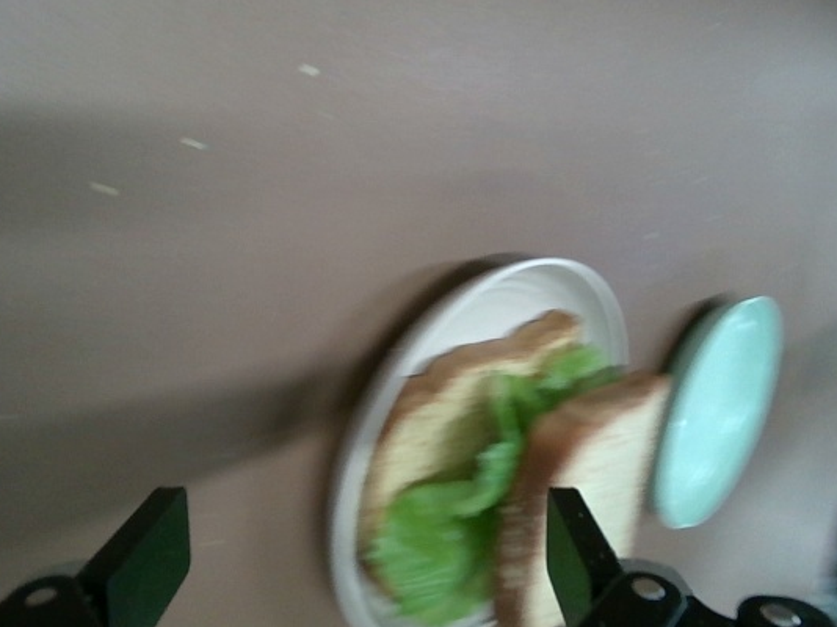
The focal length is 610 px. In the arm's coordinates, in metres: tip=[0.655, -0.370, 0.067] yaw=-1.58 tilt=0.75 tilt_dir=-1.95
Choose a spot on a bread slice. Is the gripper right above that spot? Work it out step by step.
Bread slice: at (439, 424)
Spot straight below the gripper: (237, 390)
Offset right in the picture ≈ 0.077 m
Offset up in the picture ≈ -0.036 m
Picture right, in the arm's axes = (cos(yaw), sin(yaw)) = (cos(-1.58), sin(-1.58)) = (-0.009, -1.000)
Picture up, in the arm's axes = (-sin(yaw), cos(yaw)) = (1.000, -0.009)
Move = offset right * picture right + offset up * picture up = 0.077 * (-0.009, -1.000) + (-0.036) * (1.000, -0.009) = (-0.037, -0.077) m
Goal = tip + move = (0.655, -0.370) + (-0.037, -0.077) = (0.618, -0.447) m
Distance to move = sqrt((-0.037)^2 + (-0.077)^2) = 0.085 m
Lined up (within 0.02 m)? 0.085 >= 0.02, so no
